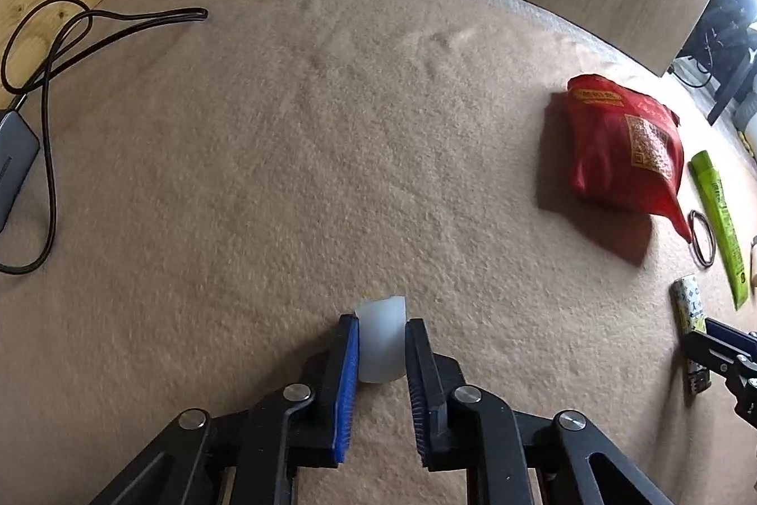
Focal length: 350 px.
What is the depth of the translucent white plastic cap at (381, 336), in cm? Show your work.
True size ~ 3.2 cm
Opposite edges: (380, 299), (384, 383)
Size in the image = sqrt((384 - 380)**2 + (383 - 299)**2) = 84 px
Distance from the camera = focal length * true size / size in the image = 350 * 3.2 / 84 = 13.3 cm
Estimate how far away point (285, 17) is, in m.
0.198
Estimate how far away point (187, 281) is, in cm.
12.5
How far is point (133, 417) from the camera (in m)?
0.099
